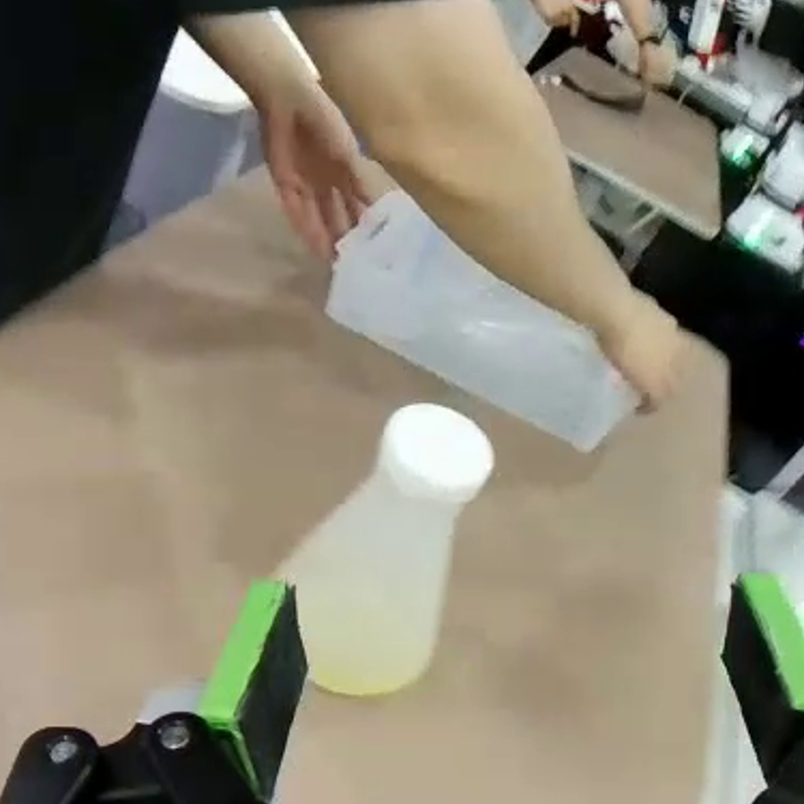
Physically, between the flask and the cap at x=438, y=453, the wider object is the flask.
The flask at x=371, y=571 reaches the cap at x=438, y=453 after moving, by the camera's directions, 4 centimeters right, 6 centimeters up and 3 centimeters back.
